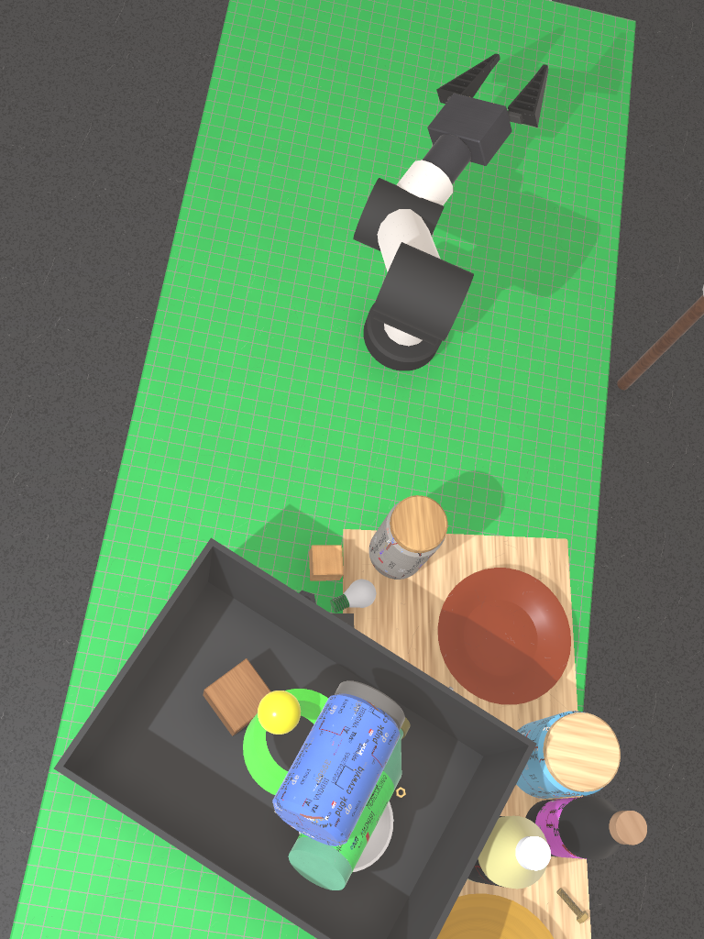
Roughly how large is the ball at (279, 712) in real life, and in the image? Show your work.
Actual size: about 4.1 cm
Edge pixels: (279, 690), (279, 734)
Size in pixels = 734 - 690 = 44 px
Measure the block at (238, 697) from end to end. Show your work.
Actual size: about 5.8 cm
Edge pixels: (217, 713), (262, 680)
Size in pixels = sqrt((262 - 217)^2 + (713 - 680)^2) = 56 px
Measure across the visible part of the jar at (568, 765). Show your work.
Actual size: about 8.5 cm
Edge pixels: (568, 712), (568, 796)
Size in pixels = 796 - 712 = 84 px
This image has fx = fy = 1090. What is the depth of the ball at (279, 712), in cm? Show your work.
Depth = focal length * actual size / size in pixels = 1090 * 4.1 / 44 = 101.6 cm
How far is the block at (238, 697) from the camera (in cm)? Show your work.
Depth = focal length * actual size / size in pixels = 1090 * 5.8 / 56 = 112.9 cm
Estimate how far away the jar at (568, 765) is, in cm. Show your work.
Depth = focal length * actual size / size in pixels = 1090 * 8.5 / 84 = 110.3 cm
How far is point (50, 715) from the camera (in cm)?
206.2
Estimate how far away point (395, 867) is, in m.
1.17
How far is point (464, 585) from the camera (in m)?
1.26
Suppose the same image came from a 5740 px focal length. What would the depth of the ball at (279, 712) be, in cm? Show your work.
Depth = focal length * actual size / size in pixels = 5740 * 4.1 / 44 = 534.9 cm
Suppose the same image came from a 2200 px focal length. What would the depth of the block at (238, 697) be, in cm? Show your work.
Depth = focal length * actual size / size in pixels = 2200 * 5.8 / 56 = 227.9 cm
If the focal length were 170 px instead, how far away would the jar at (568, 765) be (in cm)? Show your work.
Depth = focal length * actual size / size in pixels = 170 * 8.5 / 84 = 17.2 cm
